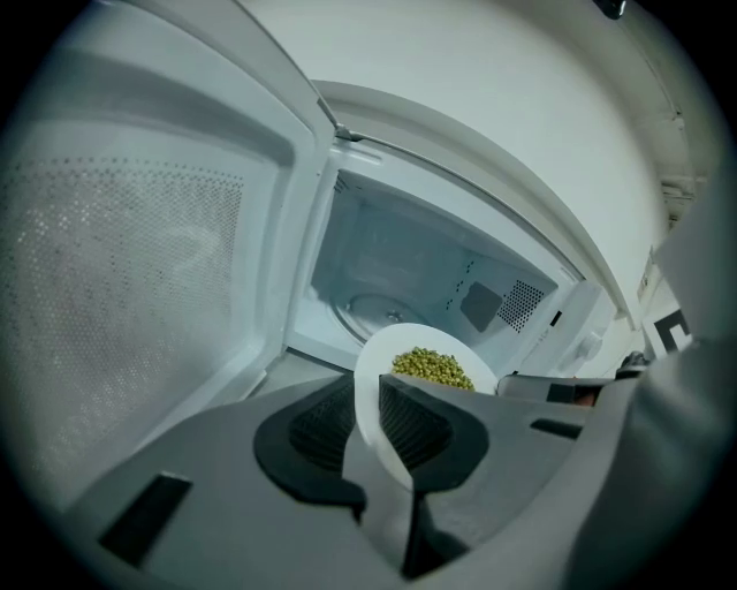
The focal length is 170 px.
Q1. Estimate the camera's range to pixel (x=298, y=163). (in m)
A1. Approx. 0.092 meters

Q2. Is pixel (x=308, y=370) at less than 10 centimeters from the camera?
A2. No

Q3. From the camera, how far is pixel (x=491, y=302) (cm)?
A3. Approx. 26.9 centimeters

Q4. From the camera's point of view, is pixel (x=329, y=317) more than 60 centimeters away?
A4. No

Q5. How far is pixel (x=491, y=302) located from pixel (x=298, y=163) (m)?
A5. Approx. 0.332 meters

